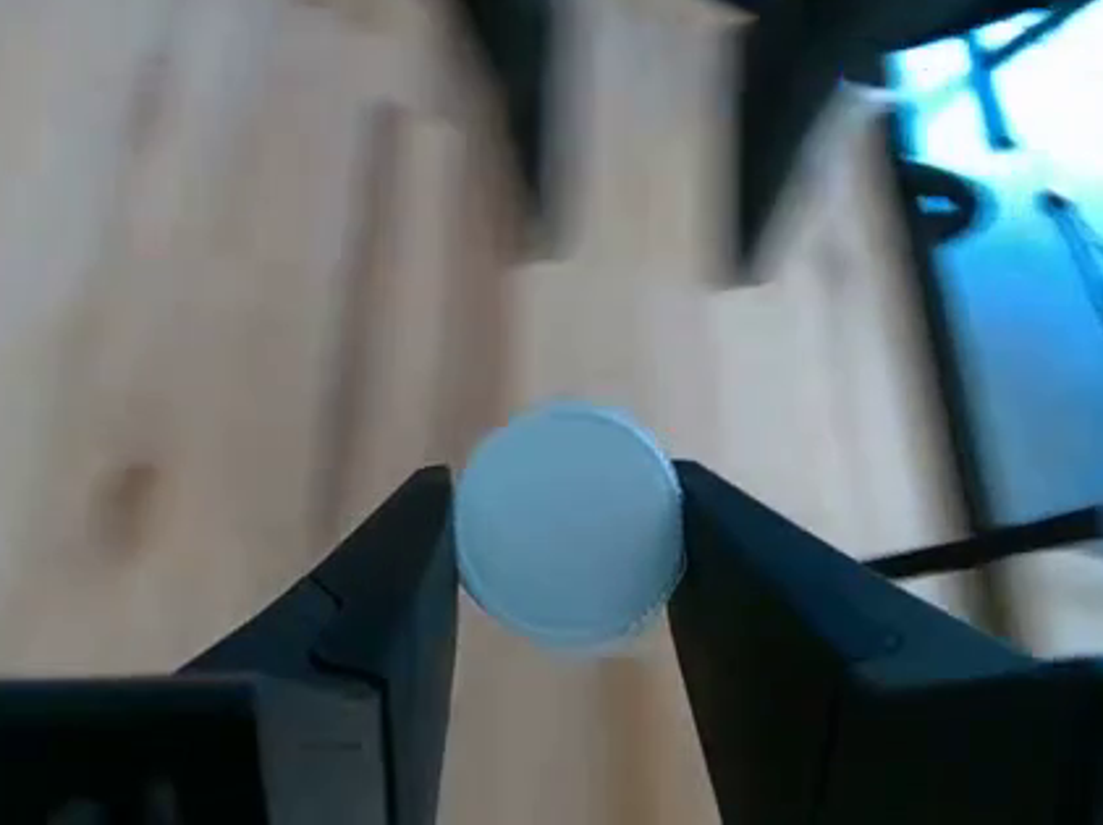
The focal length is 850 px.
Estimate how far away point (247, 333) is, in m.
0.34
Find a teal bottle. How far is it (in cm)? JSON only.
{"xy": [569, 525], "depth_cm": 9.3}
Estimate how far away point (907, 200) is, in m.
0.63
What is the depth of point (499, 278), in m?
0.41
